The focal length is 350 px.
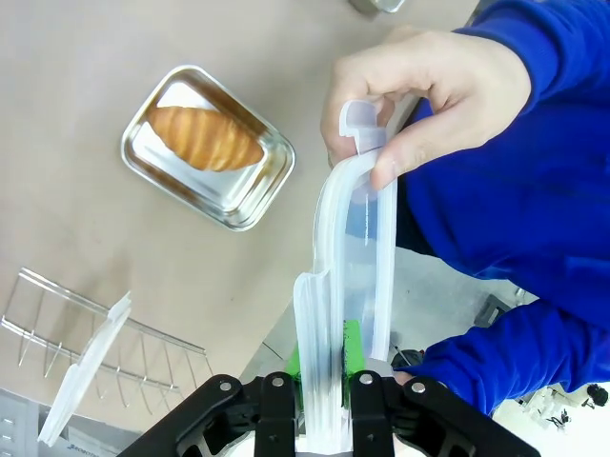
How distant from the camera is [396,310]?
220.8 centimetres

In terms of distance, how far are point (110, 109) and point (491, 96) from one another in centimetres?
37.2

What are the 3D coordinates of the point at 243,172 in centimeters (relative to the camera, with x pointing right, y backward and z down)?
(-8.0, -43.6, -8.5)

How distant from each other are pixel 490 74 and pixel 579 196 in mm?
259

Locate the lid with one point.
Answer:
(348,268)

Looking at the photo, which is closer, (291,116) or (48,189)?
(48,189)

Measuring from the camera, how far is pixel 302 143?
18.41 inches

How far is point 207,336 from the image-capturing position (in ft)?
1.624

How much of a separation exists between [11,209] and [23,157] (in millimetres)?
64

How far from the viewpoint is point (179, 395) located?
50.2 cm

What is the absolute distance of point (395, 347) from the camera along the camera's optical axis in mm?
2348

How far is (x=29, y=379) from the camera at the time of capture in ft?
1.170

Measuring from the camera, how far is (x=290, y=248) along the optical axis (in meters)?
0.517

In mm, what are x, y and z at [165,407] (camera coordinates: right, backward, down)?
(-234, -494, 284)

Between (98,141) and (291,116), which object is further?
(291,116)

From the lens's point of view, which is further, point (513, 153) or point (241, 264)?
point (241, 264)

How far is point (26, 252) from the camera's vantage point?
322mm

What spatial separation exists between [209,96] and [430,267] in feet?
7.054
